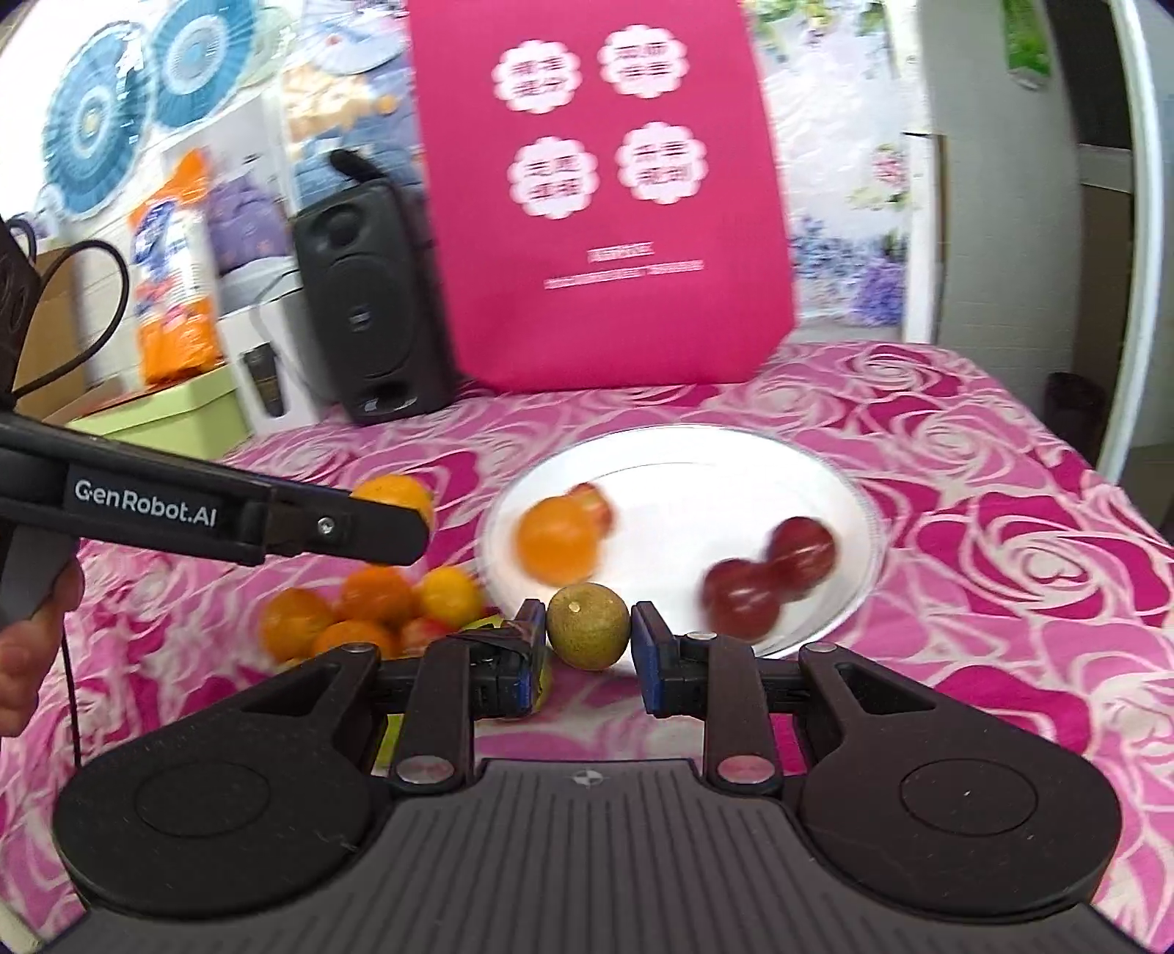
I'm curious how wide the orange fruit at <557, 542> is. Just about 1.6 inches.
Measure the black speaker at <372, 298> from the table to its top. I'd say 8.1 inches.
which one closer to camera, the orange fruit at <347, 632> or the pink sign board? Closer: the orange fruit
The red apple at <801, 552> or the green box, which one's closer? The closer one is the red apple.
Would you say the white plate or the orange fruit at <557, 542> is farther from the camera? The white plate, by depth.
